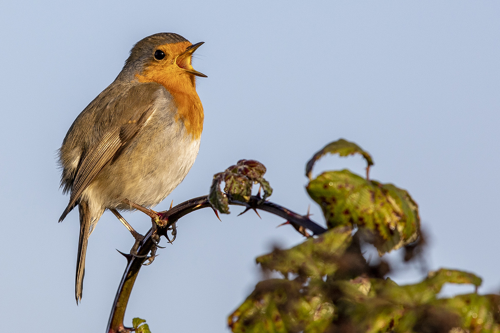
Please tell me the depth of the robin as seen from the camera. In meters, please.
0.309
